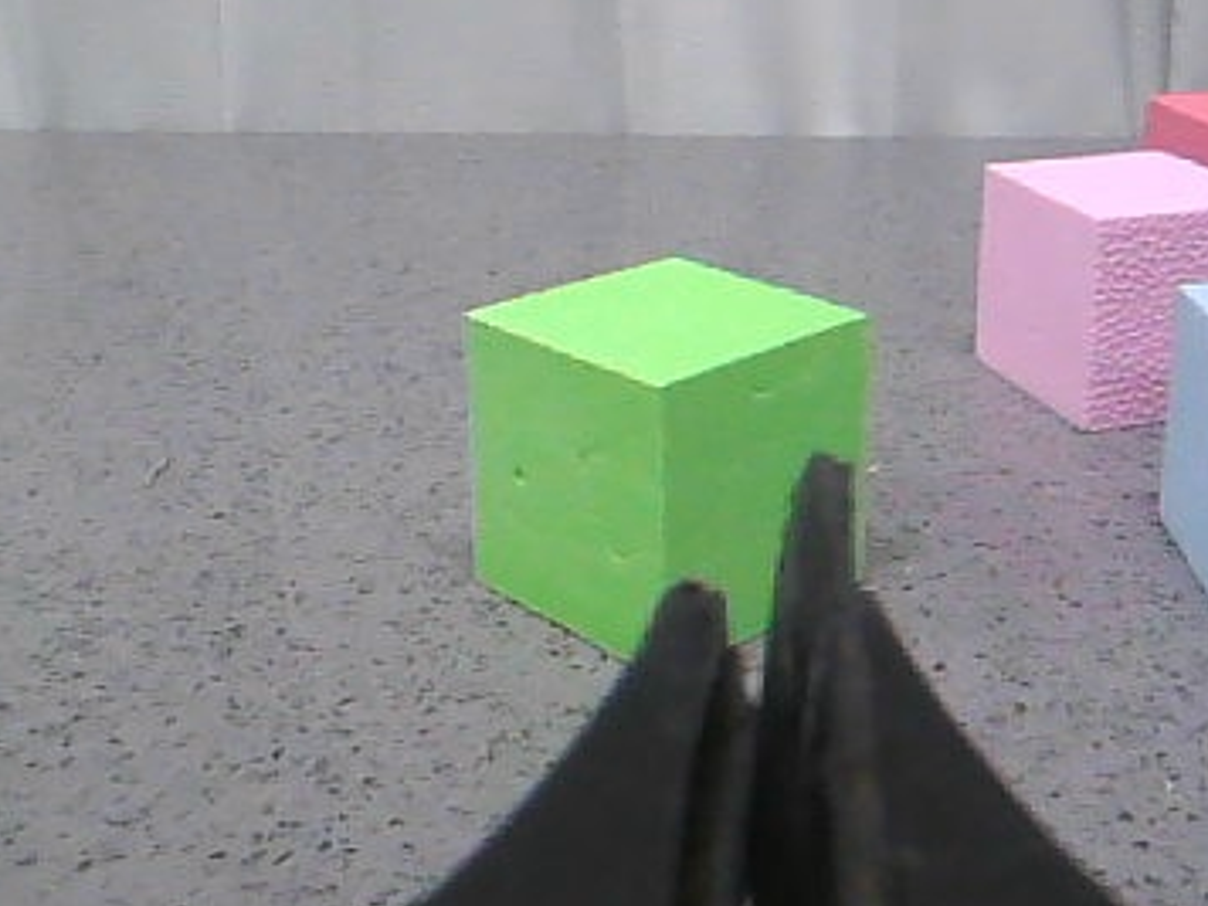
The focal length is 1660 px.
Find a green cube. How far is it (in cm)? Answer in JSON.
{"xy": [666, 442], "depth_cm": 30.6}
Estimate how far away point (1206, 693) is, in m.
0.322
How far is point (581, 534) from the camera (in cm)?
32.9
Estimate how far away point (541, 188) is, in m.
0.693
